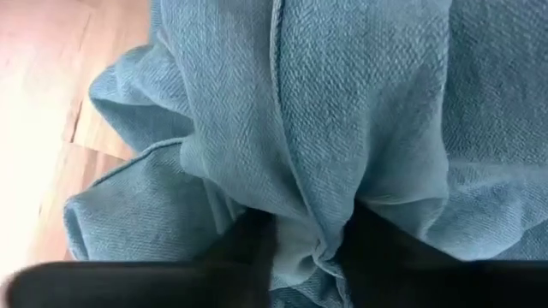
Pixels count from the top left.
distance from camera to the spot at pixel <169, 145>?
3.9 inches
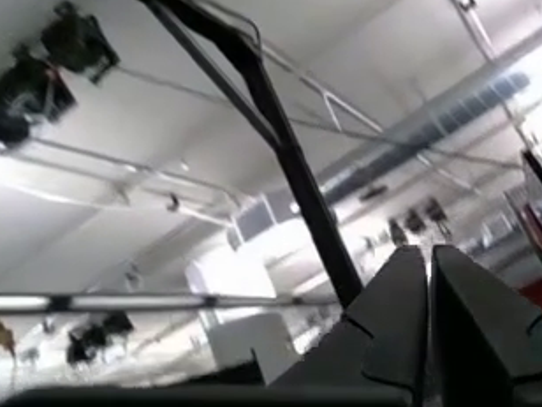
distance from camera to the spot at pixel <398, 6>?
124.1 inches
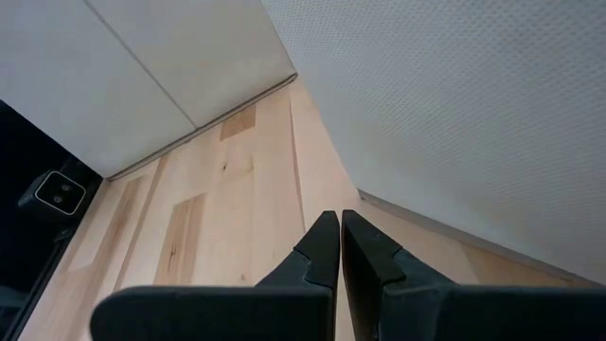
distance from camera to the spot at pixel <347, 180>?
8.8 inches
